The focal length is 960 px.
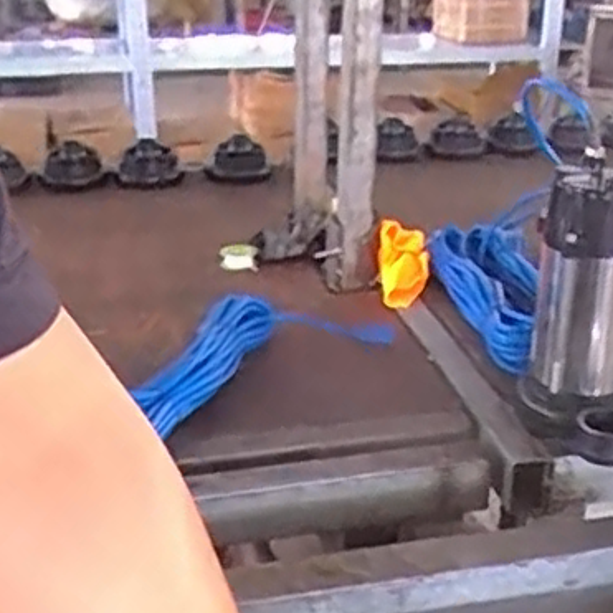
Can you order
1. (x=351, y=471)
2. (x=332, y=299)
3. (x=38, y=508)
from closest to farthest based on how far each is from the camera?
(x=38, y=508) < (x=351, y=471) < (x=332, y=299)

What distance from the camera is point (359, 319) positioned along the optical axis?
3.725 ft

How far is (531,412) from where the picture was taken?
89.1 centimetres

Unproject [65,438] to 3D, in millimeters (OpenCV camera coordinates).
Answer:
(-82, 45, 331)

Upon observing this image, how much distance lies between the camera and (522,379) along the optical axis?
92.5cm

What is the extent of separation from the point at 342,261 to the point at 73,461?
911 millimetres

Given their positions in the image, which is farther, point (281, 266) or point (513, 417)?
point (281, 266)

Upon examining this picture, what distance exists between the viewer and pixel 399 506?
84.1 centimetres

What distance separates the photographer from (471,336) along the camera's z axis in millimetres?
1086

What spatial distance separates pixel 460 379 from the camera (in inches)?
39.59

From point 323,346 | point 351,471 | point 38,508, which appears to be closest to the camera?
point 38,508

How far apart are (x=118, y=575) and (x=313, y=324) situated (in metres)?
0.798

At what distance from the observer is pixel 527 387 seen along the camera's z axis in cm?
91.5

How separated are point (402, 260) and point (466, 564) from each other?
1.914ft

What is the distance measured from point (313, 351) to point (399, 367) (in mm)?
106

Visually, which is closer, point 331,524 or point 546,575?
point 546,575

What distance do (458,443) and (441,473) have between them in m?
0.050

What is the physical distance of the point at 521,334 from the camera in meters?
0.969

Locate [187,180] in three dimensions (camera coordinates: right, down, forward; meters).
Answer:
(-0.206, -0.217, 1.713)

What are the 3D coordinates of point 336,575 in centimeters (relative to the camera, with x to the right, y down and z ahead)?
(2.2, 20.0, 70.4)

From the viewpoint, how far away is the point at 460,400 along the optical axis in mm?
962

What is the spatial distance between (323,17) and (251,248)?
31.7 centimetres
